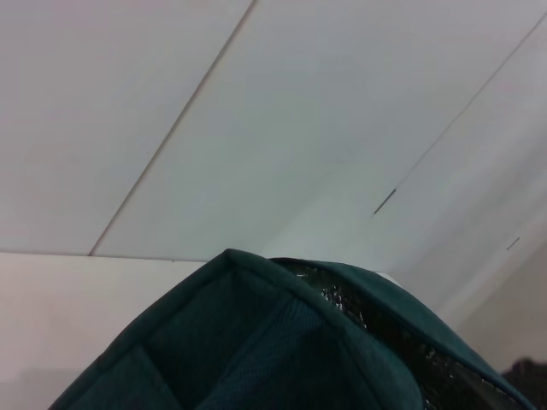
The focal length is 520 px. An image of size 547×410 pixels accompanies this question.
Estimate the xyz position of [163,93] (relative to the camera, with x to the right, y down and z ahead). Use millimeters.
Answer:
(-70, -76, 348)

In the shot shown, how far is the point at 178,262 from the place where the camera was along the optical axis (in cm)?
49.7

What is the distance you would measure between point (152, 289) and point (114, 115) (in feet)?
0.55

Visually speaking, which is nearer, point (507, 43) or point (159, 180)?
point (159, 180)

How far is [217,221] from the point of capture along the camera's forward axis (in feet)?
1.60

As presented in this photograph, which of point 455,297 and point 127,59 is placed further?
point 455,297

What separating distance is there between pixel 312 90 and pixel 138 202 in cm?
16.9

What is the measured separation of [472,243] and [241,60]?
823mm

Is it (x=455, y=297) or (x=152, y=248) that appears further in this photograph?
(x=455, y=297)

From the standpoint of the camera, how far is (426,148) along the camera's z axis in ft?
2.08

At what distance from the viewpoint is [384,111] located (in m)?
0.52

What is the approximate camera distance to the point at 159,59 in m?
0.33

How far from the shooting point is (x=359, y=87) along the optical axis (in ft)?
1.54

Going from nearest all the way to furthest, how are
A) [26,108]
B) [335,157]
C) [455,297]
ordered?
[26,108] → [335,157] → [455,297]

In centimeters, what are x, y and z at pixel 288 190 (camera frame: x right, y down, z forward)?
(2.0, -1.7, 51.9)

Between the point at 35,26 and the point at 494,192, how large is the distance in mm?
821

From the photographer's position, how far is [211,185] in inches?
17.48

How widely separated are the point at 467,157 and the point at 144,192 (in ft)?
1.64

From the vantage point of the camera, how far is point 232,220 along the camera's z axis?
1.640 ft

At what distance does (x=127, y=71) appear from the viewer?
0.32 metres

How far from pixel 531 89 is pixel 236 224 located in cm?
45.8

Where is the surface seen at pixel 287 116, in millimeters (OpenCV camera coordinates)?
(17, -77, 439)

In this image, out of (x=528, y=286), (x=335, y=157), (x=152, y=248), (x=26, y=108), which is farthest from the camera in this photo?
(x=528, y=286)
